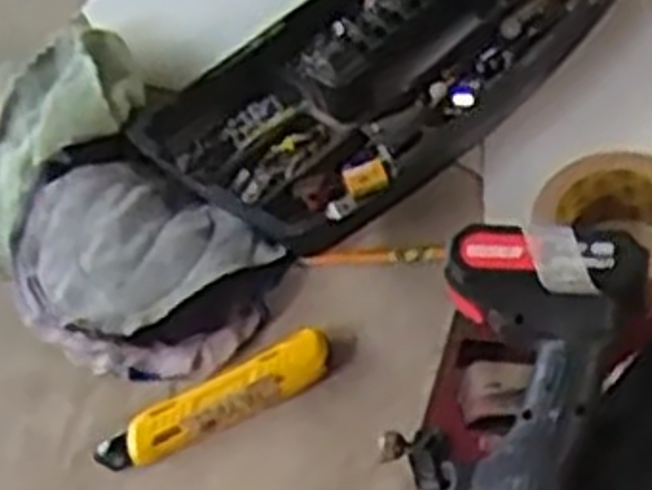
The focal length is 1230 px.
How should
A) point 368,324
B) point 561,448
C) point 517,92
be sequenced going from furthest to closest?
point 517,92 → point 368,324 → point 561,448

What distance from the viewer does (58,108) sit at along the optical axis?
88.0 centimetres

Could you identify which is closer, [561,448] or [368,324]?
[561,448]

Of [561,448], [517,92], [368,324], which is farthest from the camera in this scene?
[517,92]

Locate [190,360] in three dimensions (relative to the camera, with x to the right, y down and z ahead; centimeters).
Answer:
(-8.2, 7.3, 78.8)

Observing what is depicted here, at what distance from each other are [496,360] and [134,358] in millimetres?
225

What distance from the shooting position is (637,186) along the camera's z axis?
2.509 ft

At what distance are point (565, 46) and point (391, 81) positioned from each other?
128 mm

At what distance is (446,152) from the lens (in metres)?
0.834

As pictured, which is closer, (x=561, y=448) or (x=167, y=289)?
(x=561, y=448)

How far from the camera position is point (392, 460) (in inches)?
27.25

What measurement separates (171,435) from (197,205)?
169 mm

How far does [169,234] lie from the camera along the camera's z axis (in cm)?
82.9

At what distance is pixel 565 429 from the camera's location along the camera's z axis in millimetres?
623

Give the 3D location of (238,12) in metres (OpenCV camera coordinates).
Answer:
(-0.067, -0.188, 1.066)

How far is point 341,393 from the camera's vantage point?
755 mm

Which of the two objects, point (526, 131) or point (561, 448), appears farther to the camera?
point (526, 131)

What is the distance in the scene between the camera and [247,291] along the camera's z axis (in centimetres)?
80.7

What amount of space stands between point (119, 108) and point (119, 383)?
19.9 centimetres

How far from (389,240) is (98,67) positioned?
0.758 ft

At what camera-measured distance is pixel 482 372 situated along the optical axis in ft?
2.413

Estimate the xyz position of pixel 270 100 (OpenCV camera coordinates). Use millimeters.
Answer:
(-36, -101, 910)

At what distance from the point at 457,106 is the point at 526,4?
11.1 cm
